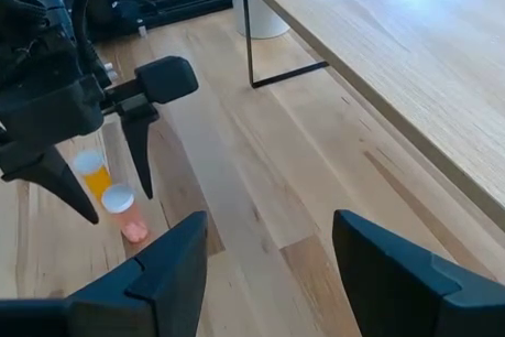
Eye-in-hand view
(1) Work out how far left or right the white cap at column 119, row 196 is from the claw.
Solution: Roughly 4.5 inches to the left.
(2) Question for the scene: gripper goes 3 inches ahead in its facing direction — is the white cap at column 119, row 196 still beyond it?
Solution: yes
